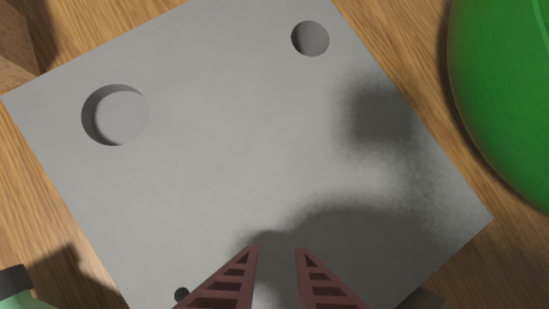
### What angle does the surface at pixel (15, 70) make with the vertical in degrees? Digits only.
0

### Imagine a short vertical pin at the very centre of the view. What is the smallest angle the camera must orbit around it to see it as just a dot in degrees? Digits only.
11

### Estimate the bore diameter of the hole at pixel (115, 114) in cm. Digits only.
3

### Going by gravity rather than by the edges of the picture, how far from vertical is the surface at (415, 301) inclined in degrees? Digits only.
0

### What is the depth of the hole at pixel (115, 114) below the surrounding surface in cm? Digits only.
1

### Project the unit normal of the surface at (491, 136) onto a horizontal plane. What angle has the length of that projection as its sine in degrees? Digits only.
72

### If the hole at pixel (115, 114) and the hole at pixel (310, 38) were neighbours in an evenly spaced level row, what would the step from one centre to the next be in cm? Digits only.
12

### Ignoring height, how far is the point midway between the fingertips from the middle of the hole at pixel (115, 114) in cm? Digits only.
11

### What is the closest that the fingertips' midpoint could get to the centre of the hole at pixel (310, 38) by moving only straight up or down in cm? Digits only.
12

